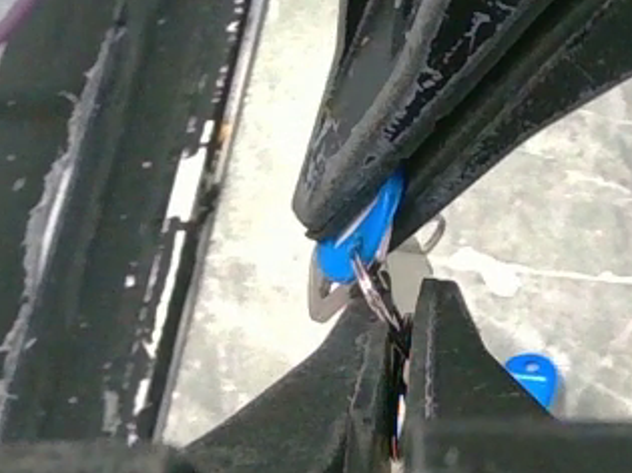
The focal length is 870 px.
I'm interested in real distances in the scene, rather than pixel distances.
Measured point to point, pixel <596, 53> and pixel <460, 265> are 10 inches apart.
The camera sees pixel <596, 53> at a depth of 4 inches.
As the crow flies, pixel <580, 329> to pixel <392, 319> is 9 inches.
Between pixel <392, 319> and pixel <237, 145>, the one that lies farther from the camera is pixel <237, 145>.
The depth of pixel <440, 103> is 4 inches.
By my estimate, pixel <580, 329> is 13 inches from the camera.
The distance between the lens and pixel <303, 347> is 14 inches.
